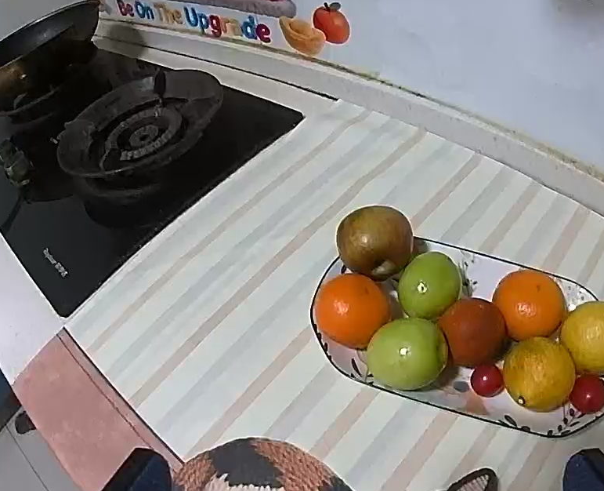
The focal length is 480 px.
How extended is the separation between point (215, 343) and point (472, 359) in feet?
0.76

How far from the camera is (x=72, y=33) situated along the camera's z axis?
28.51 inches

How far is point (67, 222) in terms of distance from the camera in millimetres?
589

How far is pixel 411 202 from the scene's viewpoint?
52.2 centimetres

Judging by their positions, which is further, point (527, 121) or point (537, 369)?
point (527, 121)

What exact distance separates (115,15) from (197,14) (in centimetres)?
34.3

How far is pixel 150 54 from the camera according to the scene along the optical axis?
91.3 centimetres

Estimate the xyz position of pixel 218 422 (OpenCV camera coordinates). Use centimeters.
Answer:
(-7.5, 14.8, 38.8)

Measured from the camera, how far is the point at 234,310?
1.513 ft

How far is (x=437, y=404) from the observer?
340 mm

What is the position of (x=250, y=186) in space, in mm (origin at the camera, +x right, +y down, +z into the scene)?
(-62, -71, 575)

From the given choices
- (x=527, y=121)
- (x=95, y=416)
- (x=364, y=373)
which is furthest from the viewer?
(x=527, y=121)

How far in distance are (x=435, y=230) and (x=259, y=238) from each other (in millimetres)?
187

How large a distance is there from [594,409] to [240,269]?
0.36m

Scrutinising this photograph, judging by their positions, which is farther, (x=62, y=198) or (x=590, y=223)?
(x=62, y=198)

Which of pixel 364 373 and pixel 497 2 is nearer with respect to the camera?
pixel 364 373

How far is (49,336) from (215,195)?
25.3cm

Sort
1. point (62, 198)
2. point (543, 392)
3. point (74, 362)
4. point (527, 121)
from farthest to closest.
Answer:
1. point (62, 198)
2. point (527, 121)
3. point (74, 362)
4. point (543, 392)

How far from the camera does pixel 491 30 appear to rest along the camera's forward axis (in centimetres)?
45.1

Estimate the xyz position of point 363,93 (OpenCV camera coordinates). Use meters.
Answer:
(0.079, -0.210, 0.637)

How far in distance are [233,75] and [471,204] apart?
18.44 inches

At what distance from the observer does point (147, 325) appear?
1.526ft

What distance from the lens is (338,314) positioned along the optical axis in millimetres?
375
